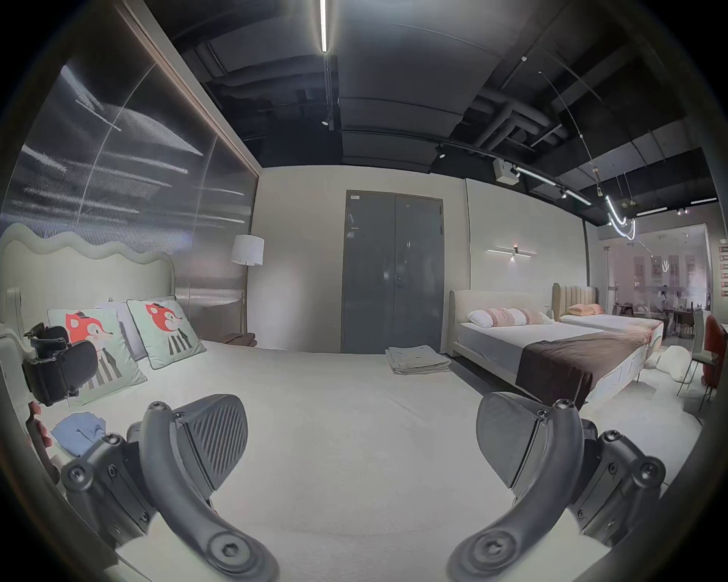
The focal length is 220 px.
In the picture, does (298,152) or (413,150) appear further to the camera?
(298,152)

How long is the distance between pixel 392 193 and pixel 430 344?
226.4cm

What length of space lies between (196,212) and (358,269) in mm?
2074

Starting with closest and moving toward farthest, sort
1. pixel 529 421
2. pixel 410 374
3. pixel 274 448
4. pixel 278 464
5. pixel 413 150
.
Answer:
pixel 529 421
pixel 278 464
pixel 274 448
pixel 410 374
pixel 413 150

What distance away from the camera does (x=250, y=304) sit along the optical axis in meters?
2.78

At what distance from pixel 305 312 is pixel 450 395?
2.38 meters

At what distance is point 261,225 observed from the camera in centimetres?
279.4

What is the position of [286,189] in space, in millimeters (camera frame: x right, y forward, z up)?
(-1137, 2816, 1510)

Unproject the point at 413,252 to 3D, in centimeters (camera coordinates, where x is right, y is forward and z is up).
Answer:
(69.3, 293.7, 55.0)

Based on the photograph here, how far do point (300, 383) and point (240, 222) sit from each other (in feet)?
8.28

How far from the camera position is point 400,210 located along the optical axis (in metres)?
2.92

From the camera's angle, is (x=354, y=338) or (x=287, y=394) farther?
(x=354, y=338)

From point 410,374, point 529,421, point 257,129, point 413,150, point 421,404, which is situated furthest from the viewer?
point 257,129

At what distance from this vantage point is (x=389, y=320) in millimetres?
2926

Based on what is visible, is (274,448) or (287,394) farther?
(287,394)

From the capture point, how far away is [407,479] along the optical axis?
35.0cm

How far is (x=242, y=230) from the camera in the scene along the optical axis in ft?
8.38

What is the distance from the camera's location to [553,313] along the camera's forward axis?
2.97 meters

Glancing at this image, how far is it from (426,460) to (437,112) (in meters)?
2.69

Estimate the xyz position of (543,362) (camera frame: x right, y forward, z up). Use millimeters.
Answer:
(1312, 1162, -518)

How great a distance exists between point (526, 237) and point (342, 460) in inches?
164.26

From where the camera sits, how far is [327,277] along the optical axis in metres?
2.86

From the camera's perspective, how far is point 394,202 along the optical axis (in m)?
2.92
